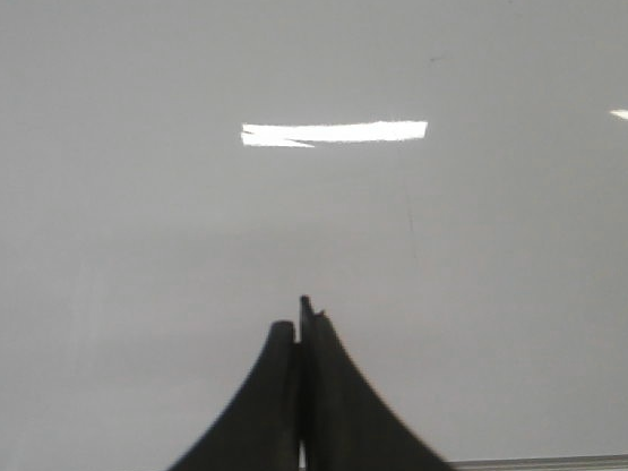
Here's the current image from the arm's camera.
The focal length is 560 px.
<question>How far from the camera would you say the board seen at 105,234 is? Measure in centimeters. Digits only.</question>
<answer>33.7</answer>
<question>Work out how far the spot at 552,417 is from the camera's viewpoint. Measure in centimeters. Digits only.</question>
<answer>34.5</answer>
<question>distance camera the spot at 320,145
Measure in centimeters. Digits only.</question>
<answer>33.2</answer>
<question>Give me the direct distance from the board seen at 105,234 to the spot at 456,302. Measure in centimeters. Digits only.</question>
<answer>21.6</answer>
<question>please estimate depth for the spot at 571,253
Measure in centimeters. Digits only.</question>
<answer>33.7</answer>
<question>For this image, determine the depth of the spot at 174,92. Measure in centimeters. Digits only.</question>
<answer>32.9</answer>
<question>Looking at this photo, what's the depth of the spot at 479,248? Measure in centimeters. Digits only.</question>
<answer>33.7</answer>
<question>Calculate the distance from the spot at 552,417 to the spot at 174,92. Measure in centimeters. Digits only.</question>
<answer>29.7</answer>
